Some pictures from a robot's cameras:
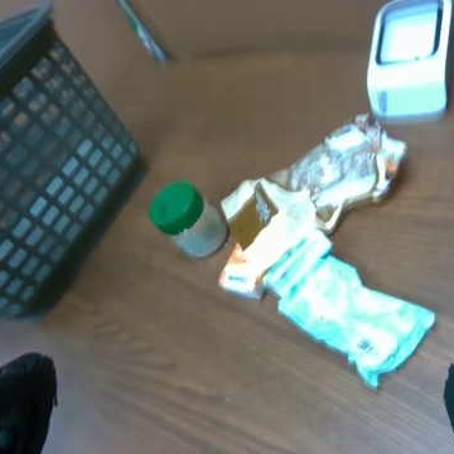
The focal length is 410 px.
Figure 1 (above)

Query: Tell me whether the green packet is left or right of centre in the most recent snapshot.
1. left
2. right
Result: 2. right
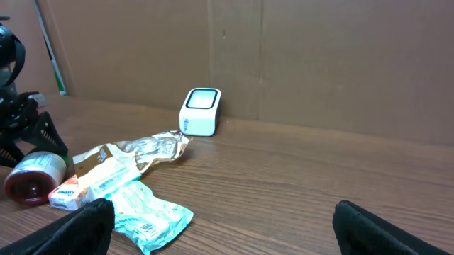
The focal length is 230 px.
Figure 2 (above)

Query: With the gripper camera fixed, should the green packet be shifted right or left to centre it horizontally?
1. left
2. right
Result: 2. right
